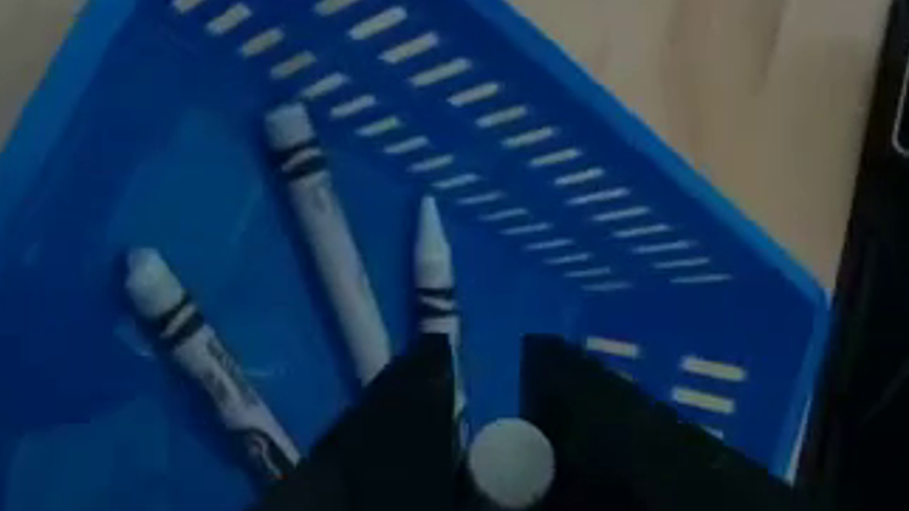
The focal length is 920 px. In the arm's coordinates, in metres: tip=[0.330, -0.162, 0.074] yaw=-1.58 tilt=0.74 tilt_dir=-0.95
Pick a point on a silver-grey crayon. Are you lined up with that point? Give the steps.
Silver-grey crayon: at (498, 461)
Spot straight below the gripper: (230, 341)
Error right in the picture ≈ -0.015 m (measured parallel to the ground, though from here the point appears right of the landing spot)
Error up in the picture ≈ -0.006 m
Picture right, in the arm's axes = (cos(yaw), sin(yaw)) = (cos(-1.58), sin(-1.58)) = (-0.009, -1.000)
Picture up, in the arm's axes = (-sin(yaw), cos(yaw)) = (1.000, -0.009)
Move = error right × picture right + error up × picture up = -0.015 × (-0.009, -1.000) + (-0.006) × (1.000, -0.009) = (-0.006, 0.015) m
Target = tip + move = (0.330, -0.162) + (-0.006, 0.015) = (0.324, -0.147) m
Distance to move = √((-0.006)² + 0.015²) = 0.016 m
Lined up (within 0.02 m)? 0.016 < 0.02, so yes
